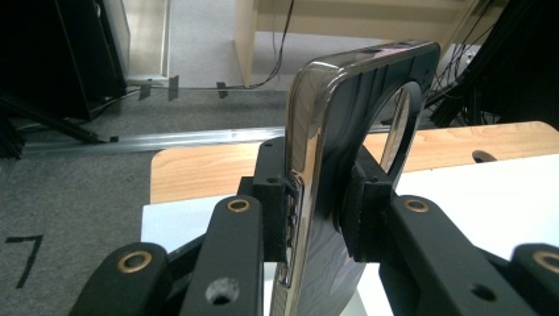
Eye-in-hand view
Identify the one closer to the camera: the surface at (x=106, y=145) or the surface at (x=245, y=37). The surface at (x=106, y=145).
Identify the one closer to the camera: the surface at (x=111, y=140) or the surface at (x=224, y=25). The surface at (x=111, y=140).
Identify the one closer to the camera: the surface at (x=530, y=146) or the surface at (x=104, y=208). The surface at (x=530, y=146).
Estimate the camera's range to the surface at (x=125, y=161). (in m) 1.20 m.
